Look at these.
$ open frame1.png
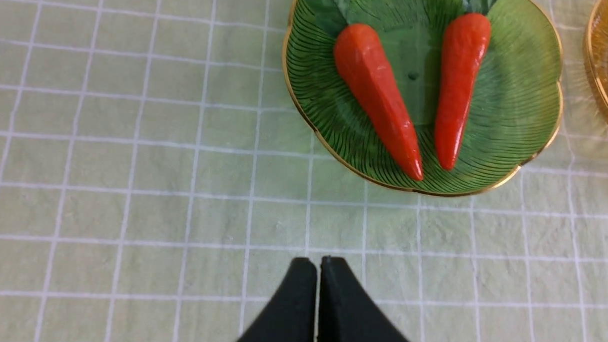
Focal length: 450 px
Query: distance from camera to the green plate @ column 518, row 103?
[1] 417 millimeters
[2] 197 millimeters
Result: [1] 417 millimeters
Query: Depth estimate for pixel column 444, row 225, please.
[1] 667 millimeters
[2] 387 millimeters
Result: [2] 387 millimeters
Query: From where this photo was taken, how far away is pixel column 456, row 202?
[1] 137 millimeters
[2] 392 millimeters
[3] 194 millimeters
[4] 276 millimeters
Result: [2] 392 millimeters
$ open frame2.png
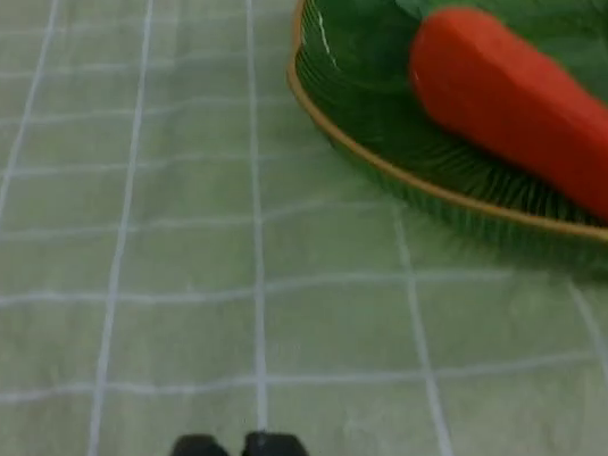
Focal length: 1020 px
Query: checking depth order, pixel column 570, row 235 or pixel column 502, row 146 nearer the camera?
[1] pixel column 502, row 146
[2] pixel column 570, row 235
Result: [2] pixel column 570, row 235
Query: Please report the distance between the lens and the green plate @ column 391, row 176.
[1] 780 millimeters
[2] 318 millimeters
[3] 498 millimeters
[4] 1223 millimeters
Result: [2] 318 millimeters
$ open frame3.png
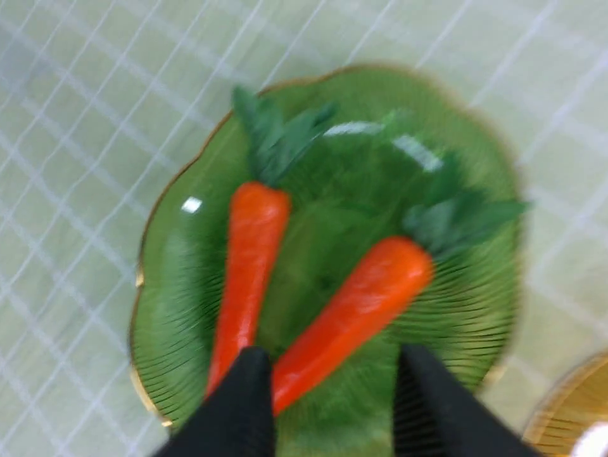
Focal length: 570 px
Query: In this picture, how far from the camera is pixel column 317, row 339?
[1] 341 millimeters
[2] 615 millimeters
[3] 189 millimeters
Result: [1] 341 millimeters
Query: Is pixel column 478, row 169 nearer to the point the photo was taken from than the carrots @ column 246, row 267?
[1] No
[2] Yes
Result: [2] Yes
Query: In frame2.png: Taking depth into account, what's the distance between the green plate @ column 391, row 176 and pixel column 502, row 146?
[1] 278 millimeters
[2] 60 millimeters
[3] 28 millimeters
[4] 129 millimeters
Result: [2] 60 millimeters
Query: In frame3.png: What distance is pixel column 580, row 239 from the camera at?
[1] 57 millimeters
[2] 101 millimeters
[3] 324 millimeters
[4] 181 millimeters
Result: [3] 324 millimeters
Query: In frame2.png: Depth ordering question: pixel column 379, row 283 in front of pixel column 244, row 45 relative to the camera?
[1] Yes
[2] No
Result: [1] Yes
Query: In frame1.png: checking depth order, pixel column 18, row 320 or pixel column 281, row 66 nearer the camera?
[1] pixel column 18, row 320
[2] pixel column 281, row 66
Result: [1] pixel column 18, row 320
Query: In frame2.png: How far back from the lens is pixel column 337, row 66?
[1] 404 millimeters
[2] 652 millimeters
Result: [1] 404 millimeters
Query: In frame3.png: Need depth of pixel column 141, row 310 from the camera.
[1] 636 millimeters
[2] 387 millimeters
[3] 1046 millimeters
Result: [2] 387 millimeters
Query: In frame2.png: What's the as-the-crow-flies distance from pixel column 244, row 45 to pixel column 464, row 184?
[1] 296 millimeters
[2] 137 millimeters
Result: [2] 137 millimeters
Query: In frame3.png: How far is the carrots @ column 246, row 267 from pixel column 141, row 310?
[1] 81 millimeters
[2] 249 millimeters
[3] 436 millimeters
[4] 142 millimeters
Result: [1] 81 millimeters
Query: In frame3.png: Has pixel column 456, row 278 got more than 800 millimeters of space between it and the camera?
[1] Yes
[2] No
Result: [2] No
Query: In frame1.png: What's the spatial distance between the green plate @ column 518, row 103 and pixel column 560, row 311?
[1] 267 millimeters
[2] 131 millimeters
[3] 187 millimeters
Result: [3] 187 millimeters
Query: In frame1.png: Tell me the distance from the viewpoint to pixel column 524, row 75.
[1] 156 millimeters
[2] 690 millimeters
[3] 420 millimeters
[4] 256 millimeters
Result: [3] 420 millimeters
